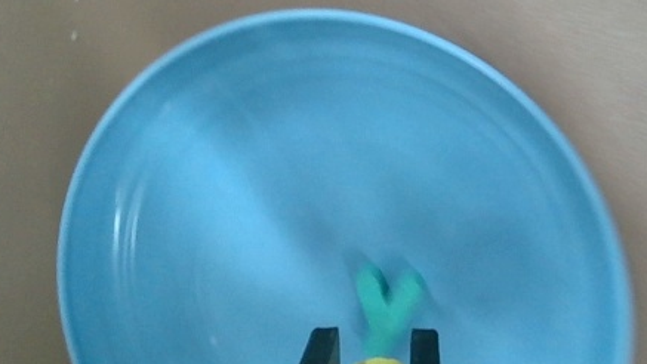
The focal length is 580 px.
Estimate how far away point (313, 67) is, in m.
0.196
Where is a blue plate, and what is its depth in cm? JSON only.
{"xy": [293, 147], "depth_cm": 20.8}
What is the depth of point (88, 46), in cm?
22.6
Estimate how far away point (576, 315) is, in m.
0.190
